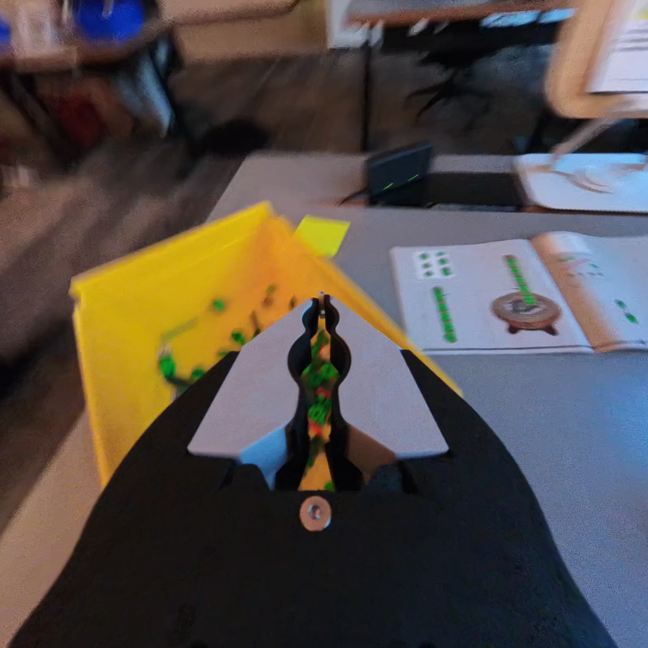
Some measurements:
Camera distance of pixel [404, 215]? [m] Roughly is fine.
I'd say 0.44 meters.
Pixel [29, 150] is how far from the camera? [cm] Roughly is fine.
About 241 centimeters.
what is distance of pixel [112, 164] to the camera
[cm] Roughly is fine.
Around 215 centimeters.
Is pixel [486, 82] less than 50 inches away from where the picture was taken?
Nope.
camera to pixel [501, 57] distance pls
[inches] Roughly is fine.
112 inches, roughly.
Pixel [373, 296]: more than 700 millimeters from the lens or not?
Nope.
